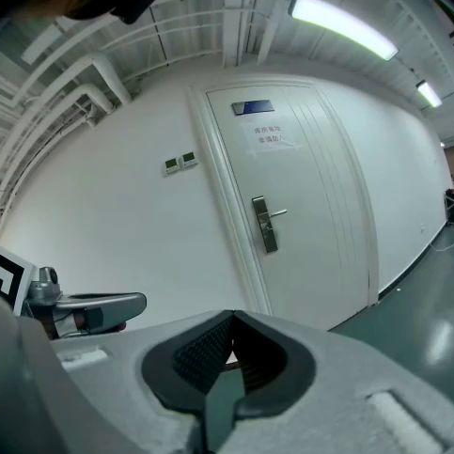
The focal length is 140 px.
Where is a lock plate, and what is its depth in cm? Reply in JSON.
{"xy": [264, 224], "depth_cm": 80.0}
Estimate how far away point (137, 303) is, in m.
0.14
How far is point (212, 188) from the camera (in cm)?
77.3
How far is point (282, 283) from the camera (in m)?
0.84
